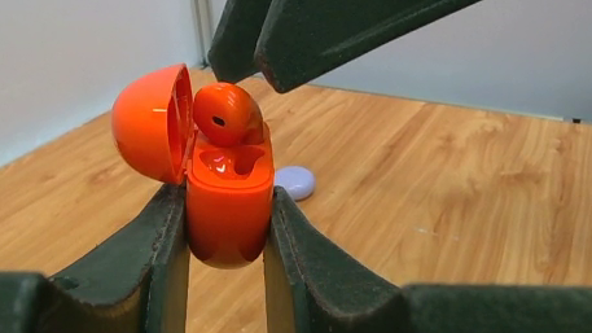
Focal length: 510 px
Would you say the earbud seen at (227, 112) is wider than 3.8 centimetres?
(a) Yes (b) No
Answer:
(b) No
Tell me the distance from the viewpoint to the orange charging case seen at (229, 182).
(a) 11.3 centimetres (b) 98.6 centimetres (c) 47.9 centimetres (d) 23.2 centimetres
Answer:
(a) 11.3 centimetres
How far off is the earbud seen at (227, 112) from the lid seen at (152, 125)?
(a) 1.7 centimetres (b) 3.0 centimetres
Answer:
(a) 1.7 centimetres
